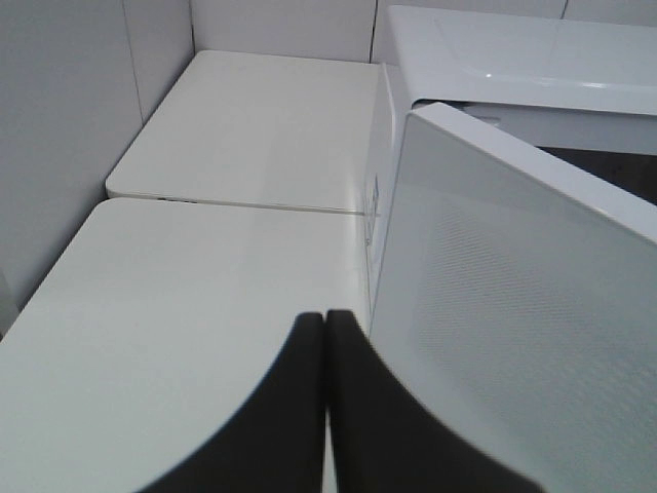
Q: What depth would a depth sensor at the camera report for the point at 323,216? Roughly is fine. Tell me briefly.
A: Maybe 631 millimetres.
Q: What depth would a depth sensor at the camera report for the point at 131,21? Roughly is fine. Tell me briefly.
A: Maybe 711 millimetres.
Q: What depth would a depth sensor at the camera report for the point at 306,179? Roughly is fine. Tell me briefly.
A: Maybe 694 millimetres.
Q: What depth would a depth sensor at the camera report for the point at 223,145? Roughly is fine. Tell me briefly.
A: Maybe 752 millimetres.
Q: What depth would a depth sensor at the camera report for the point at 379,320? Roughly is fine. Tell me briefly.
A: Maybe 433 millimetres.
